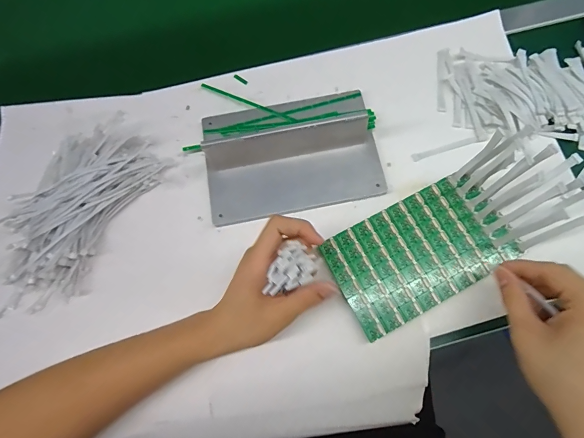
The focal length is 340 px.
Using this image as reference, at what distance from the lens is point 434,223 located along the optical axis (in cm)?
35.3

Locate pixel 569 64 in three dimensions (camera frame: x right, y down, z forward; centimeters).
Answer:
(36.0, -20.0, 40.7)

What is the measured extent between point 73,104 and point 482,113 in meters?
0.49

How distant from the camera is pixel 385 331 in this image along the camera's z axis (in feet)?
1.07

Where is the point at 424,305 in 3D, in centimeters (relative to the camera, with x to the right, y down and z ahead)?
(13.4, 8.8, 33.1)

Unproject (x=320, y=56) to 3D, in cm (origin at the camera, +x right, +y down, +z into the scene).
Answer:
(3.9, -21.0, 43.8)

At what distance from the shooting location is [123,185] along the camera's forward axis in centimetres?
40.1

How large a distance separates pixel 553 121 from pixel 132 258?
0.51 metres

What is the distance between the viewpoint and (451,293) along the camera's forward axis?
33.0 centimetres

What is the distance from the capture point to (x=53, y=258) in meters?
0.37

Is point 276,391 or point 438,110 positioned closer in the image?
point 276,391

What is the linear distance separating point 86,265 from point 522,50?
1.918 ft

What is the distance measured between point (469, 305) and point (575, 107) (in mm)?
272

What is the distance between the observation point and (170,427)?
341 mm

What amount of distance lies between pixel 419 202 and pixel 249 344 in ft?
0.74

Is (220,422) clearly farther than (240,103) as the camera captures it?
No

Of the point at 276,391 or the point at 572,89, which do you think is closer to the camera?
the point at 276,391

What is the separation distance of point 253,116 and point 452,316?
0.32 meters

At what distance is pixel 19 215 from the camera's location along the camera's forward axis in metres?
0.39

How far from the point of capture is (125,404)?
1.041 feet

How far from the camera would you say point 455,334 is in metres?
0.34
